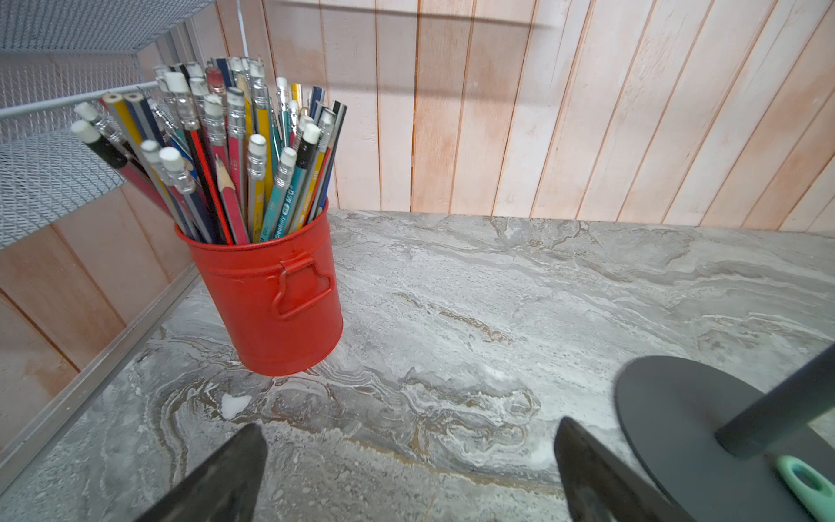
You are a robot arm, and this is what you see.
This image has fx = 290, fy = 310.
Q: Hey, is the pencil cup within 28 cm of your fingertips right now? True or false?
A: True
